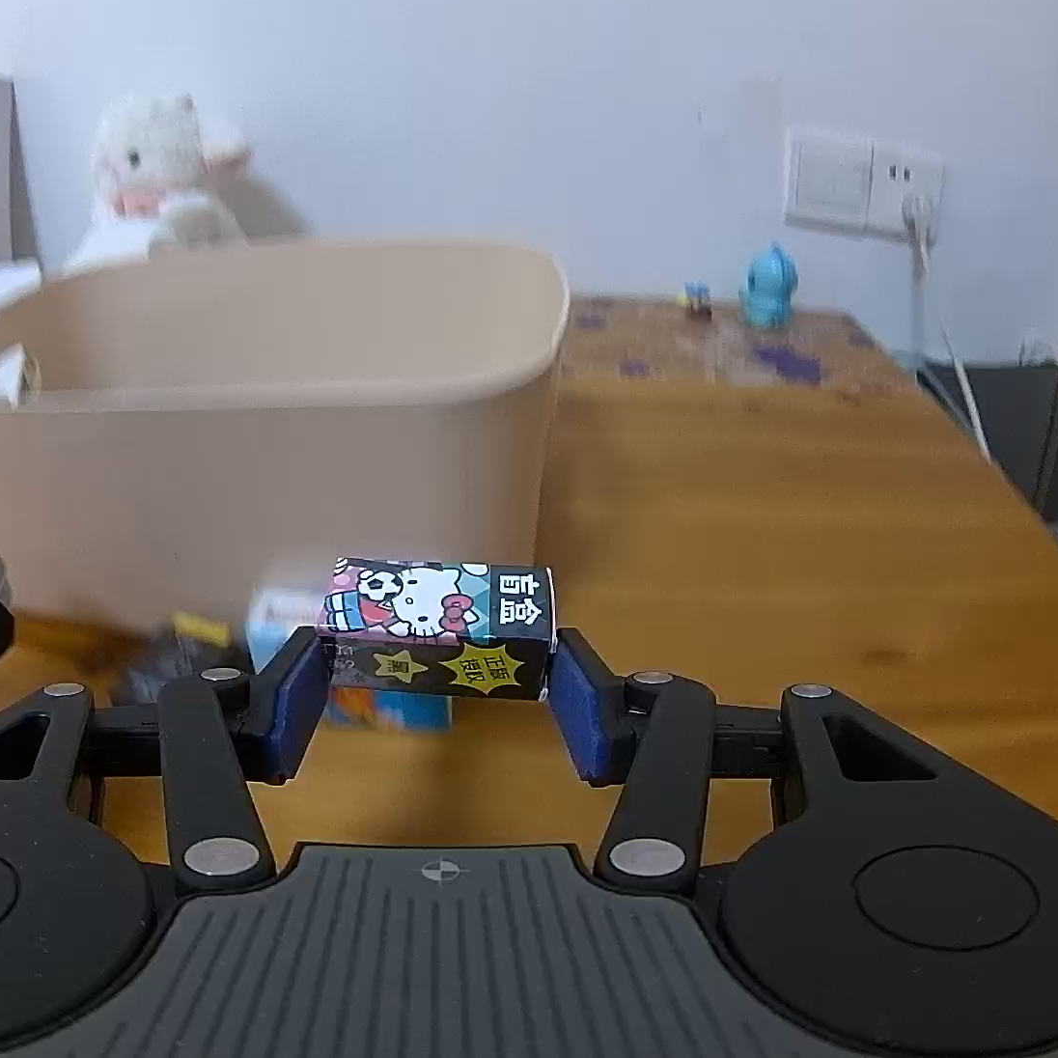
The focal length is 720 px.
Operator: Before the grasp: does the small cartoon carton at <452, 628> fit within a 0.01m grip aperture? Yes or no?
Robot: No
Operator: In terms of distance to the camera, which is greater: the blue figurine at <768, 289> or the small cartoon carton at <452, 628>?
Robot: The blue figurine
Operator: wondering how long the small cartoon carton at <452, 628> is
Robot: ~4.4cm
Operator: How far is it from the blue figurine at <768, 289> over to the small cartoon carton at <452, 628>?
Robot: ~55.3cm
